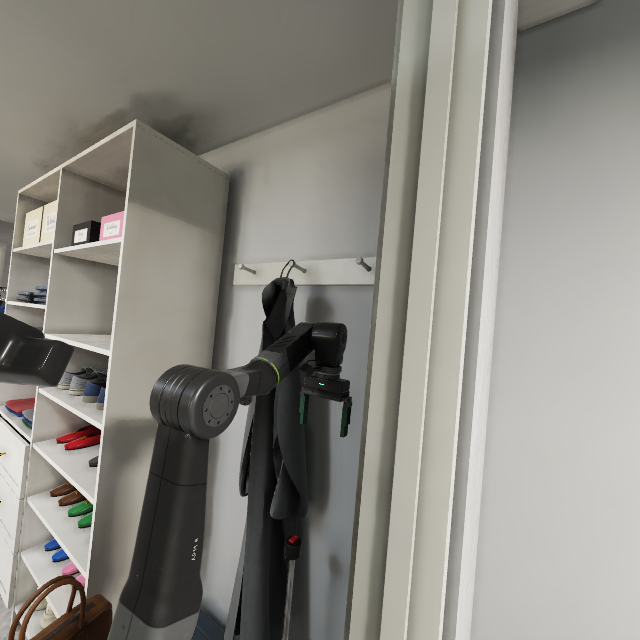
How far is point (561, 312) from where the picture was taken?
678 mm

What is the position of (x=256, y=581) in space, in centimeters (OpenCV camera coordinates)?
(-19.1, 78.5, 87.8)

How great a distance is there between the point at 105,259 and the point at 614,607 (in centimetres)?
201.4

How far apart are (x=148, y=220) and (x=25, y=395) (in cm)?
165.6

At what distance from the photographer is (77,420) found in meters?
1.467

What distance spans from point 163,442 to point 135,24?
1.138 metres

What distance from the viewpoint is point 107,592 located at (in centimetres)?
100.8

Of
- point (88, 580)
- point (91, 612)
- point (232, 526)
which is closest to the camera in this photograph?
point (91, 612)

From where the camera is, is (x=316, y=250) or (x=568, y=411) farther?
(x=316, y=250)

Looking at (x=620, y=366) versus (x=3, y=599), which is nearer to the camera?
(x=620, y=366)

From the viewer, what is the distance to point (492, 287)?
0.546 metres

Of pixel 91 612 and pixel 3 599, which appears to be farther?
pixel 3 599

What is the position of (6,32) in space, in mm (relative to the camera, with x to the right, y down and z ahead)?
(-959, -879, 895)

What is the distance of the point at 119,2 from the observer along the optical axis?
2.550 feet

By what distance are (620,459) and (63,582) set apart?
1321mm

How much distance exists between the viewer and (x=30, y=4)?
2.636 ft

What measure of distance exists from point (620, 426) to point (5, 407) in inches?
105.15

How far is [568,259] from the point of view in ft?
2.222

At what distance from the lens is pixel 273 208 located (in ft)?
3.891

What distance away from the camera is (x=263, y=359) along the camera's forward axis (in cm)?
59.6

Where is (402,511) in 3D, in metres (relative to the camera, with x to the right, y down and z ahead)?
(0.097, 0.225, 0.343)

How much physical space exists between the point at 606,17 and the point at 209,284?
4.570 ft

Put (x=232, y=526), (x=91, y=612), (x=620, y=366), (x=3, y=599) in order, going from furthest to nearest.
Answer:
(x=3, y=599) → (x=232, y=526) → (x=91, y=612) → (x=620, y=366)
